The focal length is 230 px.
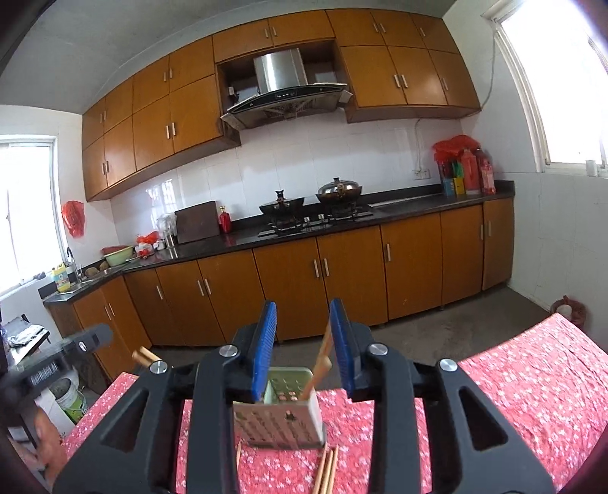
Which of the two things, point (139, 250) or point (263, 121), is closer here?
point (263, 121)

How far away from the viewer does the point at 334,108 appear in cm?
161.2

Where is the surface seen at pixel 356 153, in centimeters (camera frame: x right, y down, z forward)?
(42.5, -74.9, 175.0)

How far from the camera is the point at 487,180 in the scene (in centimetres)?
127.8

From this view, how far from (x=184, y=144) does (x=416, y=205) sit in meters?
1.68

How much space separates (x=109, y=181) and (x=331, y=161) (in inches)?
77.13

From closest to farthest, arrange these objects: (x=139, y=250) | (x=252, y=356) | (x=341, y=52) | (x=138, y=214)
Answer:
1. (x=252, y=356)
2. (x=341, y=52)
3. (x=139, y=250)
4. (x=138, y=214)

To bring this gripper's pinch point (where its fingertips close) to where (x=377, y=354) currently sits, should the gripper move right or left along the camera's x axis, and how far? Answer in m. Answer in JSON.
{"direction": "right", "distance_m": 0.026}

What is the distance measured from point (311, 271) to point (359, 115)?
1178 mm

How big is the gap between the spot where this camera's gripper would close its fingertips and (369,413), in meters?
0.33

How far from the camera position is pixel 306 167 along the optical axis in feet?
5.87

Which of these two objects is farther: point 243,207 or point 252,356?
point 243,207

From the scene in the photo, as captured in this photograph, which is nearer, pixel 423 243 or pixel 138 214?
pixel 423 243

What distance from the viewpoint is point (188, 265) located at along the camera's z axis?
139.7 centimetres

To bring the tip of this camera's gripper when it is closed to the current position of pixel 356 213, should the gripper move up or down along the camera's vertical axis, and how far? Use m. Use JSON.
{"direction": "up", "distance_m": 0.259}

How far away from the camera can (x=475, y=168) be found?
1.35 m

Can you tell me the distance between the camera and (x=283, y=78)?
1.34 m

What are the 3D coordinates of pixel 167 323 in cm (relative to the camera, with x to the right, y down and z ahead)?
(-105.9, 59.0, 153.0)

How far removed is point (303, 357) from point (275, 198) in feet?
3.97

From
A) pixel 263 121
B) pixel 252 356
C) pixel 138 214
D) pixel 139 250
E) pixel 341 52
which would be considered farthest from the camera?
pixel 138 214

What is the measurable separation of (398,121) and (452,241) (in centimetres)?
110.1

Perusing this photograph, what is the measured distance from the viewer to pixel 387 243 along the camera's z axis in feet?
4.36

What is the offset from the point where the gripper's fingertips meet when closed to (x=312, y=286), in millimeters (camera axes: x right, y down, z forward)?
(53, 203, 1277)

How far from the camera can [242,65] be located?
1.39m

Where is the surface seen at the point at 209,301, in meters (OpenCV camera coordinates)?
(-0.627, 0.367, 1.456)

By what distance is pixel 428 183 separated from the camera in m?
1.77

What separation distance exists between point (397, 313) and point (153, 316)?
72.04 inches
